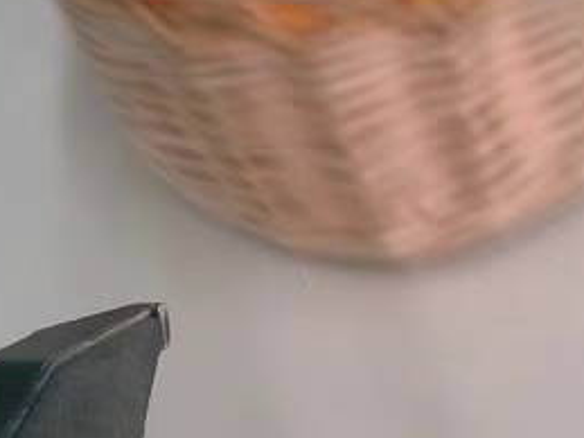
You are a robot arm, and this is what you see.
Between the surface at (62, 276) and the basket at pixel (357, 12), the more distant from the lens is the surface at (62, 276).
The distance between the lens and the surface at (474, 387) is 22.9 cm.
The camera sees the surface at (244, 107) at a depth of 21.7 cm.
